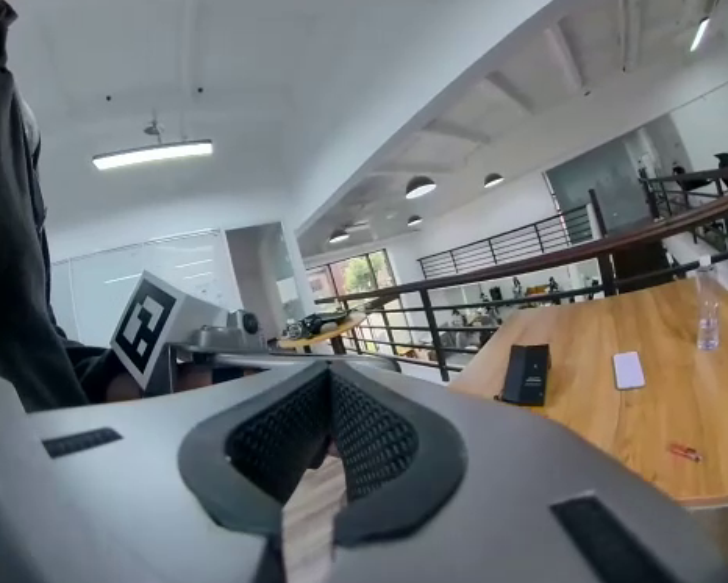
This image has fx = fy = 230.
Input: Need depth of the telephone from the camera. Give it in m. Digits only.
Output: 0.63
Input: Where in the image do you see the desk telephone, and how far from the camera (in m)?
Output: not found
